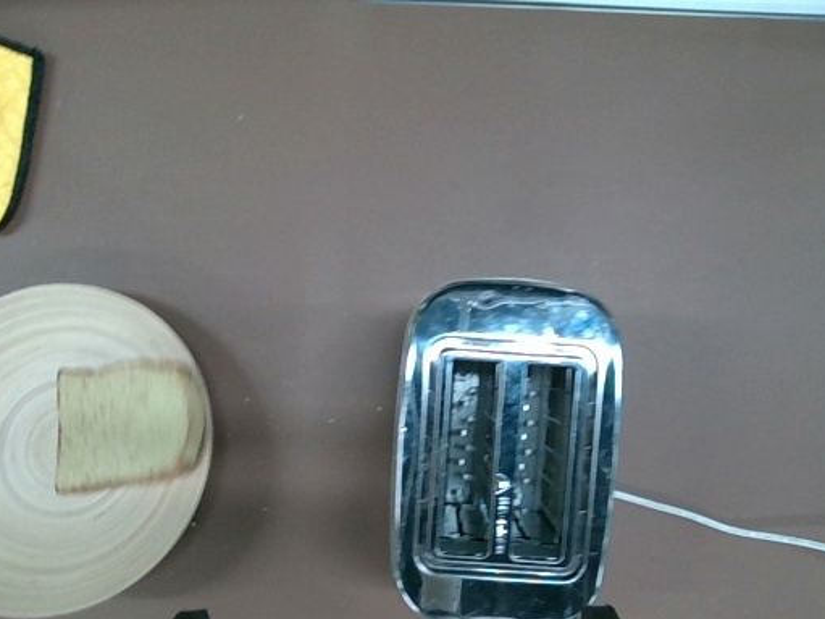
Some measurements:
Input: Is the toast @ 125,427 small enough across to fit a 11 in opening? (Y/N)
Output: Y.
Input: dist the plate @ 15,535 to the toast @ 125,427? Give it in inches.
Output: 6.0 in.
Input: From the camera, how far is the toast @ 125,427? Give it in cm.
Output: 59.5 cm.
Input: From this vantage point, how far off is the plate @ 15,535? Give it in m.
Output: 0.600 m.
